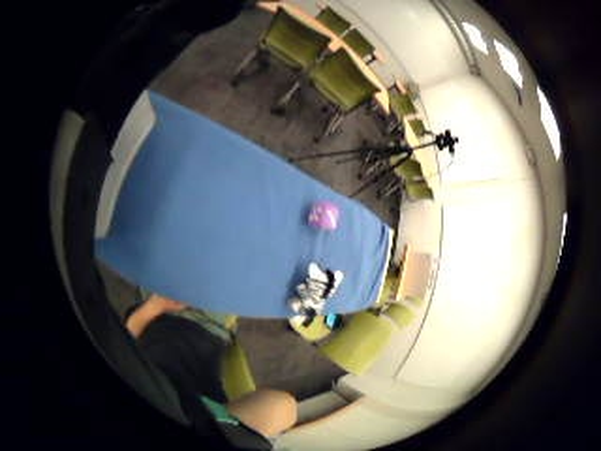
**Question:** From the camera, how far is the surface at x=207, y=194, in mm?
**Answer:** It's roughly 276mm from the lens.

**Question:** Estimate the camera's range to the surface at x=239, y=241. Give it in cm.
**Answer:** Roughly 31.1cm.

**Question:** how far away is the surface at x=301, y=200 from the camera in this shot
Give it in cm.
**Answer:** The depth is 38.7cm.

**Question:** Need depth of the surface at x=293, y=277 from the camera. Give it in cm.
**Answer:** Estimated at 37.0cm.

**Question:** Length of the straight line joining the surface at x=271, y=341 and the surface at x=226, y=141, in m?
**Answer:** 1.625m

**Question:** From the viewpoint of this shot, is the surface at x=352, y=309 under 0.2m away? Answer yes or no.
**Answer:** no

